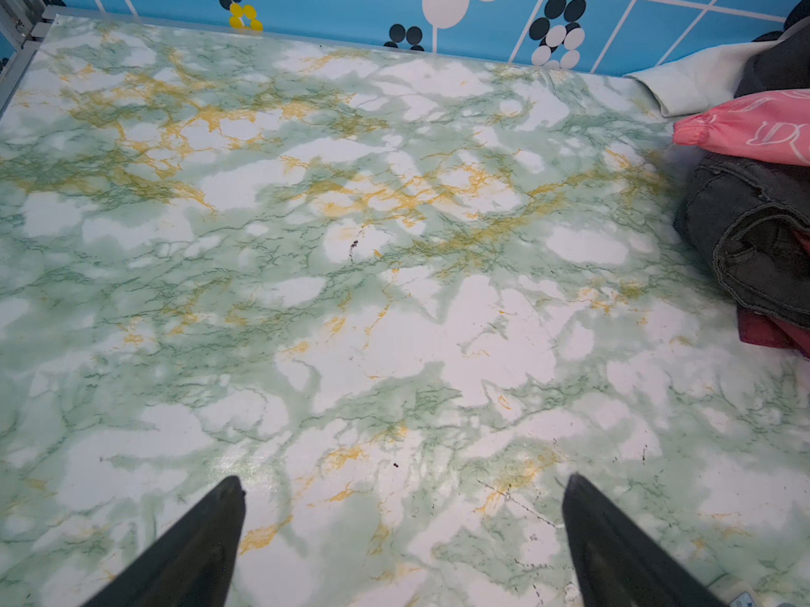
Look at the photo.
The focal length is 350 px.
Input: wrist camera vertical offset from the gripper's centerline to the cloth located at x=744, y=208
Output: Up 1.8 centimeters
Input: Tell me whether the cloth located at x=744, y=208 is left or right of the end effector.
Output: Right
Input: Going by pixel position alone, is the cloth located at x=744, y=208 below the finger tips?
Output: No
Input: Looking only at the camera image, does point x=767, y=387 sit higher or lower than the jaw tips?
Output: Higher
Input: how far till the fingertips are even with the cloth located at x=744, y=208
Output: 22.3 centimeters
